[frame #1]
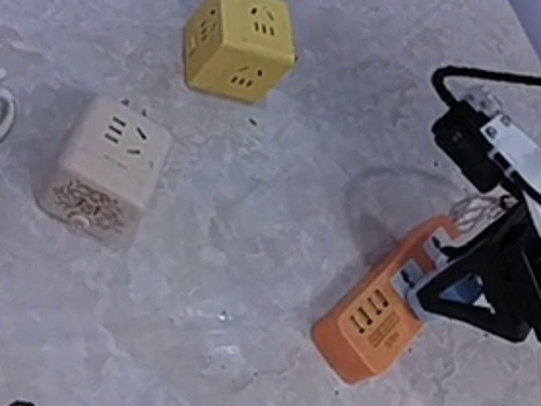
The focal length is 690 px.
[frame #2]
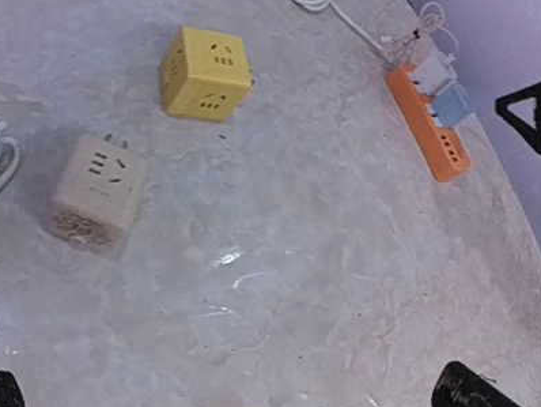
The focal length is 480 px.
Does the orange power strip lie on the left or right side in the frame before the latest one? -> Right
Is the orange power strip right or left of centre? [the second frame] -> Right
